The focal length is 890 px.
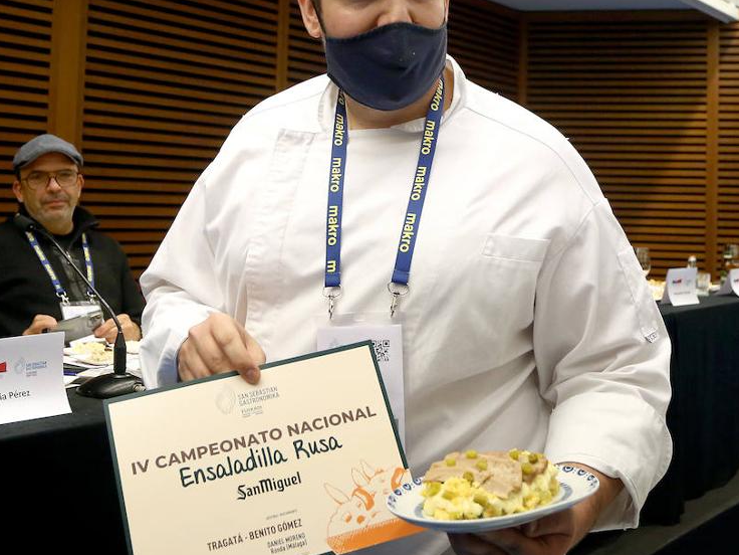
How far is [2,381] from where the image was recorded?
2.00 meters

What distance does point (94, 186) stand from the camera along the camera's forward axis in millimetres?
4871

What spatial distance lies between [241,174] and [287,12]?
14.9ft

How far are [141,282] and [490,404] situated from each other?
22.8 inches

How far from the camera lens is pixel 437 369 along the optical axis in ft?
3.84

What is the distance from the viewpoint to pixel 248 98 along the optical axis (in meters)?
5.45

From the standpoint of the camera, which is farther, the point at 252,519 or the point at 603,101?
the point at 603,101

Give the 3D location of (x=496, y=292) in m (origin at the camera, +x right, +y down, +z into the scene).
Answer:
(0.17, 0.02, 1.16)

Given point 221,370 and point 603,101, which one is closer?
point 221,370

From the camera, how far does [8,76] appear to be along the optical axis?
4507mm

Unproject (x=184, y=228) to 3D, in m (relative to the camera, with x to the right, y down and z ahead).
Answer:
(-0.28, -0.08, 1.39)

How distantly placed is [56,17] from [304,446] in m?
4.10

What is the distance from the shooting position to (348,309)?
3.94 ft

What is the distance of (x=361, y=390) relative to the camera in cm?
112

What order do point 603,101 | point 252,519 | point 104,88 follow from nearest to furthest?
1. point 252,519
2. point 104,88
3. point 603,101

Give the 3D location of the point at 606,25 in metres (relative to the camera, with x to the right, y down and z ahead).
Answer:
(1.92, -2.04, 7.01)

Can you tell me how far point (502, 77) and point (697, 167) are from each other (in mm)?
1719

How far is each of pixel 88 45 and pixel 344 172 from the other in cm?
393

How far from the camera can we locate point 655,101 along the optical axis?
6.94 metres

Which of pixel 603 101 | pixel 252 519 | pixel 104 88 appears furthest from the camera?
pixel 603 101

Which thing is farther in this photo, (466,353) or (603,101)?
(603,101)

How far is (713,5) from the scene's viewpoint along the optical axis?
20.4ft

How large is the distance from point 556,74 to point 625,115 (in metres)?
0.65
